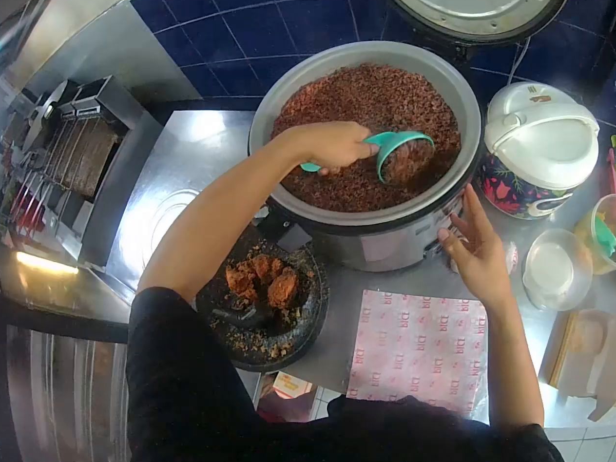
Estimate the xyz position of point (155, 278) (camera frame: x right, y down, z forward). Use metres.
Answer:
(-0.158, 0.049, 0.279)

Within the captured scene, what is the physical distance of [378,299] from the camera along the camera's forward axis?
2.030ft

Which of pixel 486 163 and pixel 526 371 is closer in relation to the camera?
pixel 526 371

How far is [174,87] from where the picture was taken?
1.094 m

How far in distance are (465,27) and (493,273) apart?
37.5 centimetres

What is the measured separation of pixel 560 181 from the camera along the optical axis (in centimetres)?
37.1

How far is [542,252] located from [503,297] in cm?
31.0

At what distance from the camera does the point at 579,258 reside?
0.441 meters

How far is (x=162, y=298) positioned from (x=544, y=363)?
71.8 cm

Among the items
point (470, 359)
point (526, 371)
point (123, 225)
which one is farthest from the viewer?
point (123, 225)

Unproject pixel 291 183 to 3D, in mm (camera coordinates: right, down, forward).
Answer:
(-25, -70, 440)

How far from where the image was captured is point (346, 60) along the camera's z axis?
0.496 m

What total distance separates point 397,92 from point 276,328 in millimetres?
550

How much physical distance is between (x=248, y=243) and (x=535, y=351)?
70.8 cm

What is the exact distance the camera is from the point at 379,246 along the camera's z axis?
586mm

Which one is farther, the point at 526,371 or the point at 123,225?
the point at 123,225

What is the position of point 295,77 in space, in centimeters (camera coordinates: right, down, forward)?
(-3.2, -27.7, 49.8)

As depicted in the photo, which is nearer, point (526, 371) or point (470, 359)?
point (526, 371)

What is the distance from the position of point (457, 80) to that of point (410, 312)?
0.459 metres

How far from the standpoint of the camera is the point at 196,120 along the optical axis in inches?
45.91

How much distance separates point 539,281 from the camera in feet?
1.590

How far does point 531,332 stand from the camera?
483 mm

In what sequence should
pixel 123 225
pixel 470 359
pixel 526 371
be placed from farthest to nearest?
pixel 123 225 → pixel 470 359 → pixel 526 371
